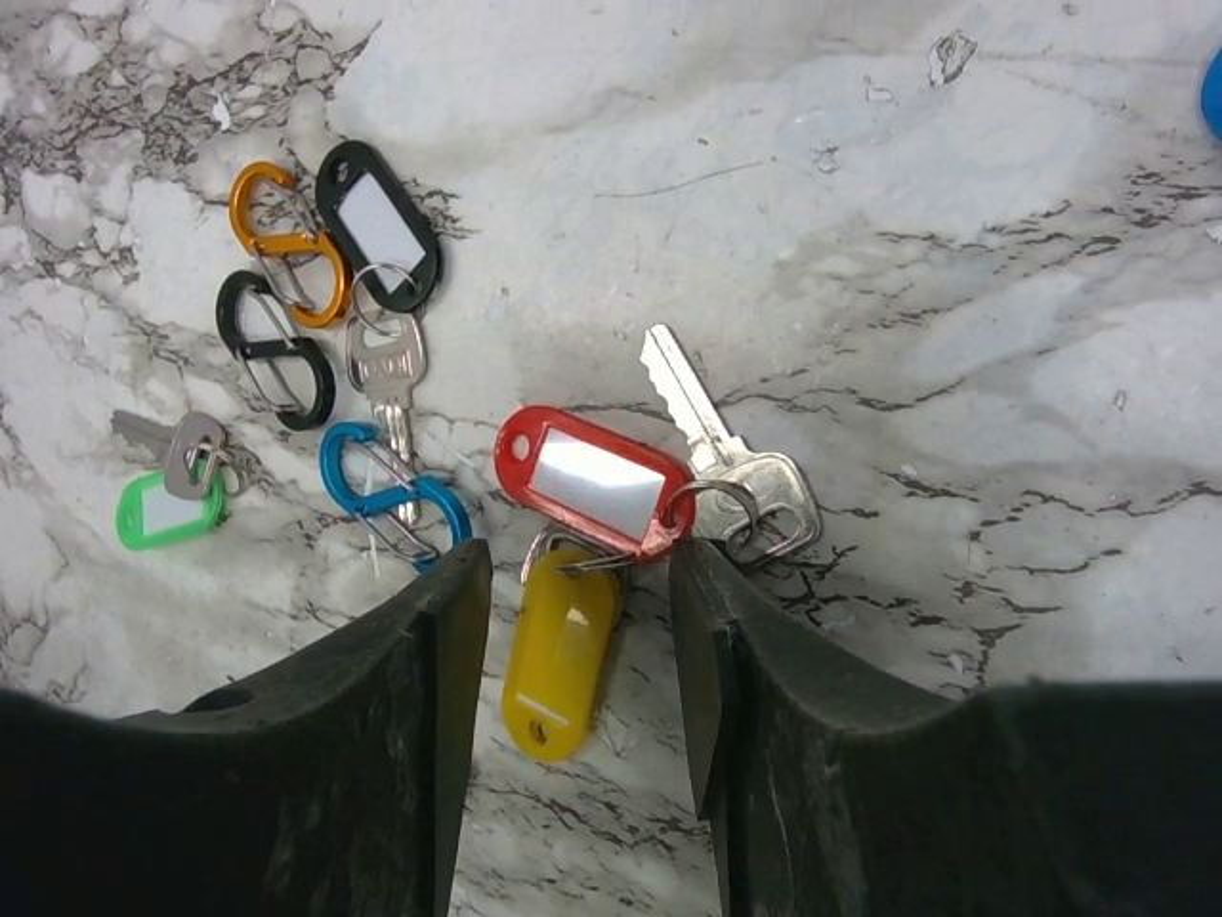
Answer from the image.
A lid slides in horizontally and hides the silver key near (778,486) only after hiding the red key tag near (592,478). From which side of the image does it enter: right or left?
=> left
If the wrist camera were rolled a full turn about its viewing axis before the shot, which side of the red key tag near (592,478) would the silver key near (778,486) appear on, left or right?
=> right
